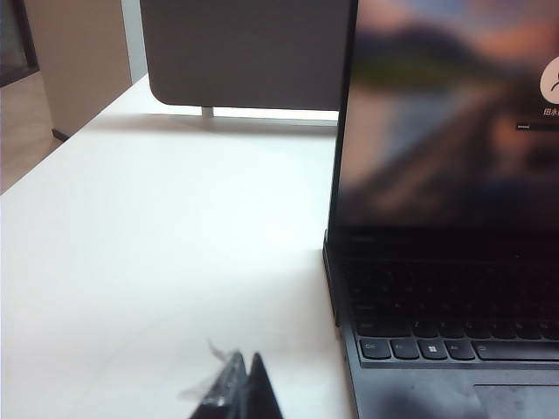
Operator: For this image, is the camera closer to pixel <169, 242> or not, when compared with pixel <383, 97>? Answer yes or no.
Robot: No
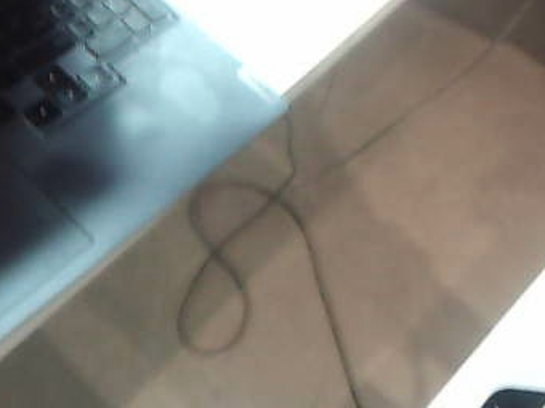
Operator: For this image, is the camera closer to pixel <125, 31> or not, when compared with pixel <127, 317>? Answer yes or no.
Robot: Yes
